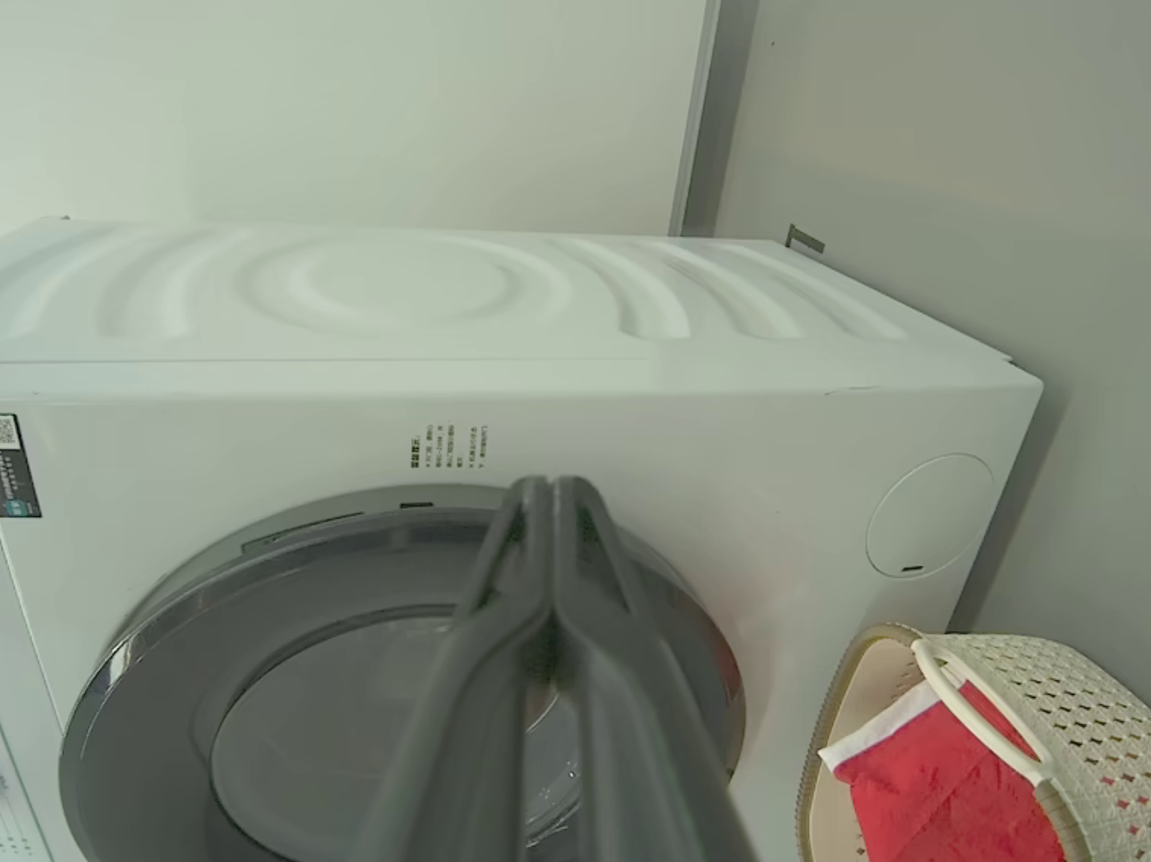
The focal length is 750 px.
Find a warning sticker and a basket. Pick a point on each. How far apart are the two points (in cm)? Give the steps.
Warning sticker: at (447, 449), depth ≈ 44.6 cm
Basket: at (1128, 791), depth ≈ 39.6 cm
Gap across the image ≈ 42.3 cm
Depth gap = 44.6 - 39.6 = 5.0 cm
Distance = √(gap across the image² + depth gap²) = √(42.3² + 5.0²) = 42.6 cm
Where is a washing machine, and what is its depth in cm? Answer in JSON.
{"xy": [143, 457], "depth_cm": 41.0}
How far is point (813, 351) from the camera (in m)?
0.513
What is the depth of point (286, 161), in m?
0.908
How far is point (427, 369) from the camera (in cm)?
44.2
